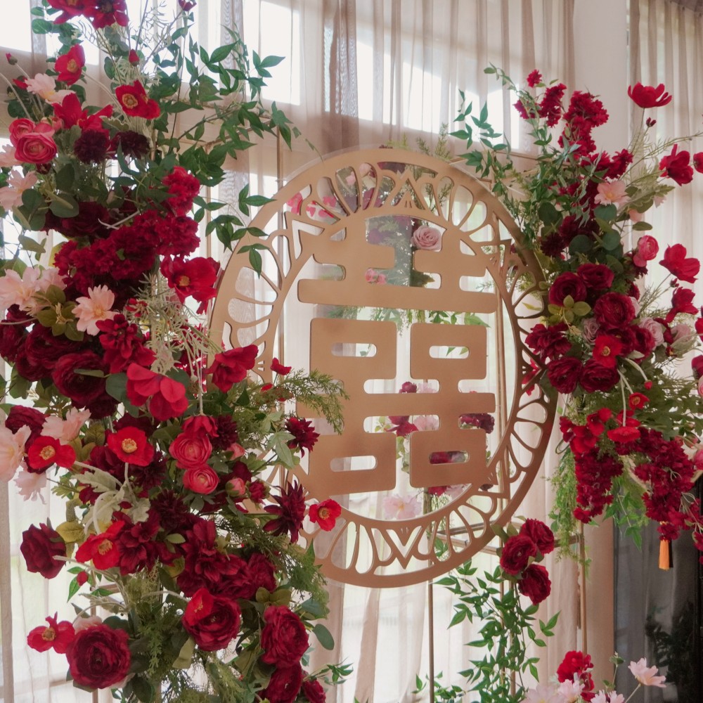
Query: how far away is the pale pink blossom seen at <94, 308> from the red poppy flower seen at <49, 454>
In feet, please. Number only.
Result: 0.6
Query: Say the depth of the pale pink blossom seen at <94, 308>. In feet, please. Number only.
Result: 3.9
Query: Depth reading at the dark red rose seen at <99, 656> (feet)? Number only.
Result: 3.9
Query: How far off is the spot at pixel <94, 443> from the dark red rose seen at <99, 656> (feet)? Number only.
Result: 0.8
